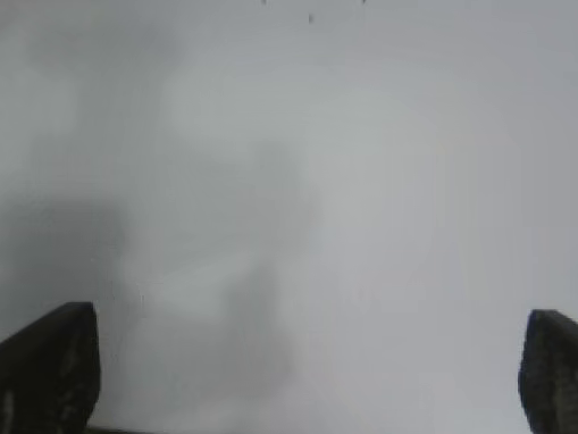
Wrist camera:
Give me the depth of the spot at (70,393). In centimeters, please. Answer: 11.0
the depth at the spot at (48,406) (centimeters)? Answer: 10.2
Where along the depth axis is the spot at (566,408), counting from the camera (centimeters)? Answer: 10.4
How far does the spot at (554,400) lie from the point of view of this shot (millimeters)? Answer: 108
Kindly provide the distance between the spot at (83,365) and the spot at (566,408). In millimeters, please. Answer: 89
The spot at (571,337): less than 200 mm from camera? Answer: yep
